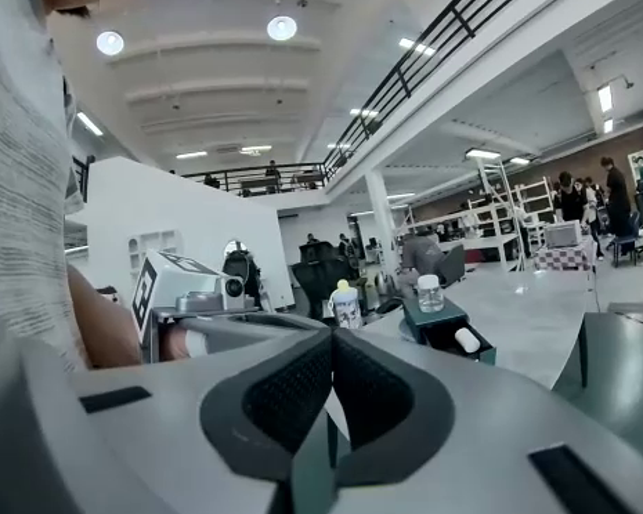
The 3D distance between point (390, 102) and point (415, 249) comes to 2.77 meters.
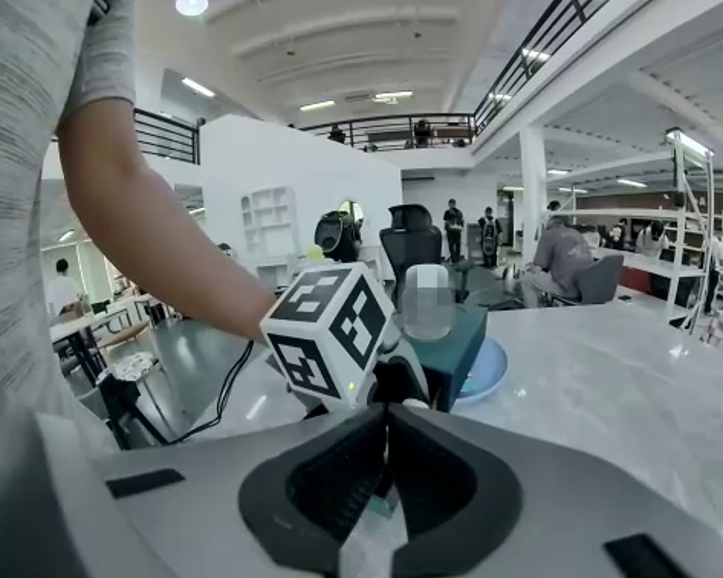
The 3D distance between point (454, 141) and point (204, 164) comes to 5.40 meters.
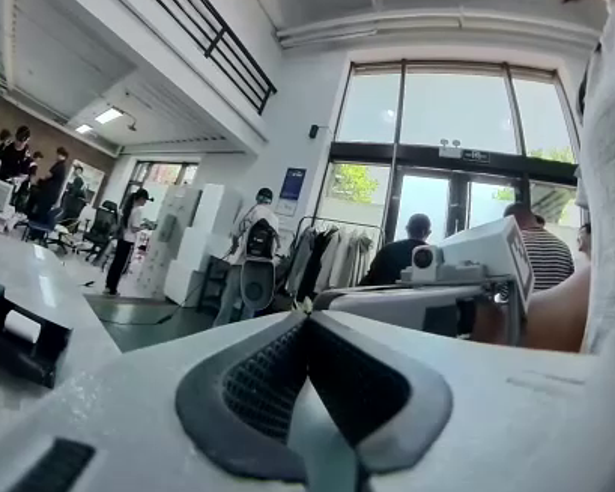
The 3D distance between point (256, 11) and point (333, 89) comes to 2.02 meters.
